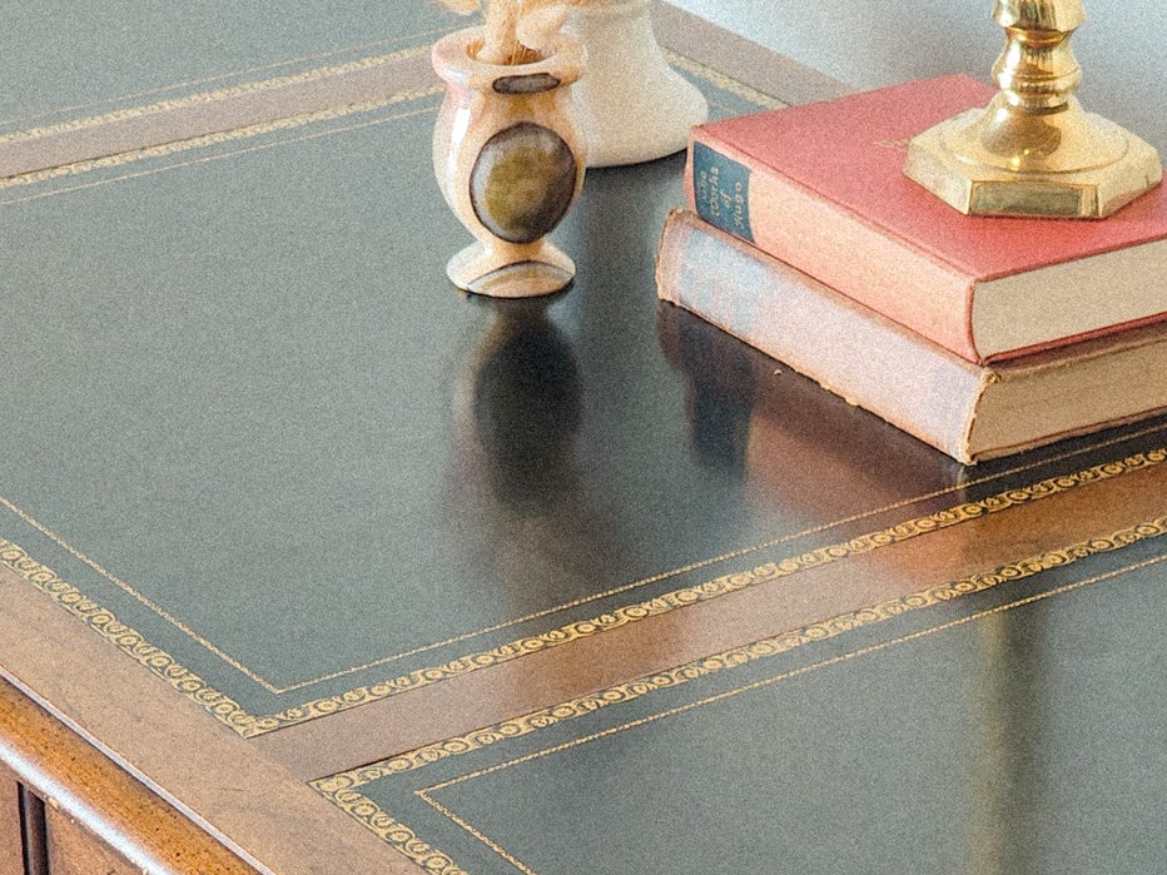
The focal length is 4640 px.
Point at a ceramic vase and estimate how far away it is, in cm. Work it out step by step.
Position in the image: (507, 165)
Opposite edges: (476, 33), (515, 297)
Span in the image = √((515 − 476)² + (297 − 33)²) = 267 px
Actual span ≈ 10.1 cm
Depth = focal length × actual span / span in the image = 4640 × 10.1 / 267 = 175.5 cm
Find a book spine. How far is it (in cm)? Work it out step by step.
Position in the image: (819, 333)
Opposite edges: (659, 244), (973, 423)
Span in the image = √((973 − 659)² + (423 − 244)²) = 361 px
Actual span ≈ 13.2 cm
Depth = focal length × actual span / span in the image = 4640 × 13.2 / 361 = 169.7 cm
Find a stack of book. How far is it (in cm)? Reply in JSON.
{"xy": [958, 283], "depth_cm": 162.0}
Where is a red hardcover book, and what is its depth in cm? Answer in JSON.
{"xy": [942, 249], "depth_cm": 163.2}
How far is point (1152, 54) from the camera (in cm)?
209.3
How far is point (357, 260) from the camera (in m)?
1.800
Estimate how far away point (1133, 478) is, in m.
1.652
